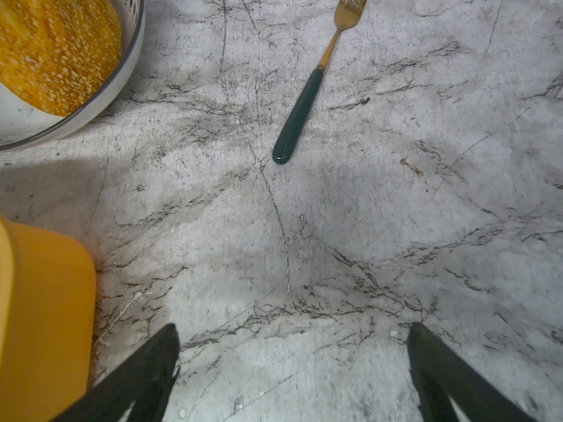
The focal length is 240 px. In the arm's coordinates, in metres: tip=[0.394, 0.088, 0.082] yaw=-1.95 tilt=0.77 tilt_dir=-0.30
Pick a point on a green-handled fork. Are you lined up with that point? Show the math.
Green-handled fork: at (301, 106)
Spot straight below the gripper: (303, 317)
Gap right in the image ≈ -0.001 m
Gap up in the image ≈ 0.149 m
Image right, in the arm's axes = (cos(yaw), sin(yaw)) = (cos(-1.95), sin(-1.95)) = (-0.370, -0.929)
Image up, in the arm's axes = (-sin(yaw), cos(yaw)) = (0.929, -0.370)
Move = gap right × image right + gap up × image up = -0.001 × (-0.370, -0.929) + 0.149 × (0.929, -0.370) = (0.139, -0.054) m
New position = tip + move = (0.394, 0.088) + (0.139, -0.054) = (0.533, 0.034) m
Distance to move = √(0.139² + (-0.054)²) = 0.149 m
Lined up (within 0.02 m)? 0.149 ≥ 0.02, so no
